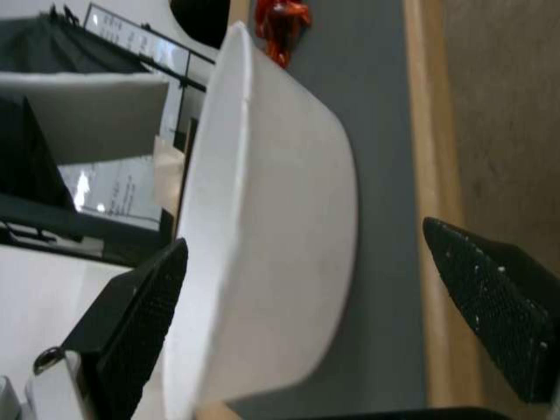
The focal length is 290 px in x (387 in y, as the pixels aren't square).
For point (283, 234) versus point (535, 387), the deeper object is point (283, 234).
For point (480, 107) versus point (379, 212), the deeper object is point (480, 107).
Measured from the camera, point (345, 326) is 8.9 in away.
The range from the camera to point (314, 263) is 7.9 in.
From the viewpoint of this photo, point (290, 344) is 8.1 in away.
